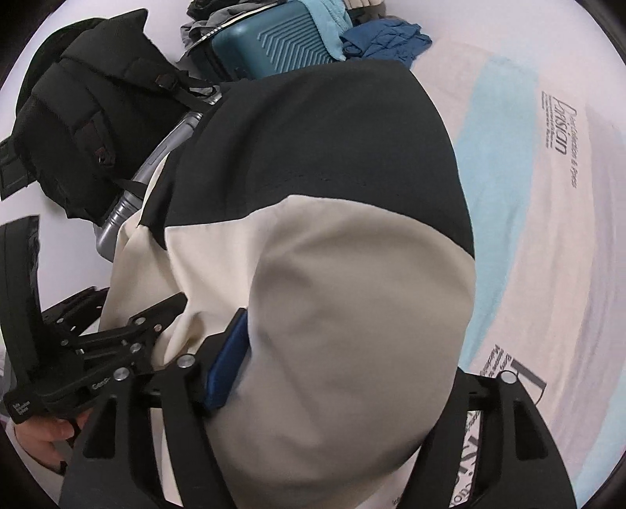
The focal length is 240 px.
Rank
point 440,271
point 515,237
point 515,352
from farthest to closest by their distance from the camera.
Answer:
point 515,237 → point 515,352 → point 440,271

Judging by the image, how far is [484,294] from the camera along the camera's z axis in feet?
0.742

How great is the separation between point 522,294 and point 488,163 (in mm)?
202

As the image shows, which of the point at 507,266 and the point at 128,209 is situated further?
the point at 128,209

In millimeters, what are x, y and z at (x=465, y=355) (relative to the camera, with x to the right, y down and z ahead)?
(156, 105, 207)

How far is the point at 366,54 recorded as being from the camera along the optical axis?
0.432 meters

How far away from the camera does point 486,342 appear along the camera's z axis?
20.5 centimetres

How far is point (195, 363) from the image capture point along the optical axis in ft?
0.218

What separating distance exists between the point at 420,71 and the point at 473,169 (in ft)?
1.001

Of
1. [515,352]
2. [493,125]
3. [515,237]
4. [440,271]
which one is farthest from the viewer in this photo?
[493,125]

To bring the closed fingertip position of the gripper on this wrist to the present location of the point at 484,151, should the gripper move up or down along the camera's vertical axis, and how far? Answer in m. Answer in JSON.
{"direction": "up", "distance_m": 0.202}

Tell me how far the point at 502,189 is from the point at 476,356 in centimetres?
23.1

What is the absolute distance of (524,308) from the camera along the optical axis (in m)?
0.201

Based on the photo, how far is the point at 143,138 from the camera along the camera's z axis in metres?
0.304

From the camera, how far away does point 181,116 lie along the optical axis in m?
0.334

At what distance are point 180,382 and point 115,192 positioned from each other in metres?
0.429

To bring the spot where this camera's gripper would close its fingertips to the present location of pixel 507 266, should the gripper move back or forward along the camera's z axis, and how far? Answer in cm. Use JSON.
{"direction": "forward", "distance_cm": 9.7}

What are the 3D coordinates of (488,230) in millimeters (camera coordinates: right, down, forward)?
(216, -33, 250)

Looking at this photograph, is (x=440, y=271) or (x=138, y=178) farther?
(x=138, y=178)

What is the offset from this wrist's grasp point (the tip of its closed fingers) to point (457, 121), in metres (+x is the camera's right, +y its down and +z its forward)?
(0.241, -0.273, 0.195)

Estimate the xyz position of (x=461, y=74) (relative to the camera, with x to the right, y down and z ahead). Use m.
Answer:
(0.318, -0.404, 0.350)

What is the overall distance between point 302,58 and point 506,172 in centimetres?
44.6

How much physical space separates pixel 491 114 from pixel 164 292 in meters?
0.544

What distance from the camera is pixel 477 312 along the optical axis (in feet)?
0.726

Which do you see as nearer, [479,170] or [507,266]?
[507,266]

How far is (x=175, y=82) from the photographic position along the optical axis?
11.54 inches

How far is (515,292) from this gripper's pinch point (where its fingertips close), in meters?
0.244
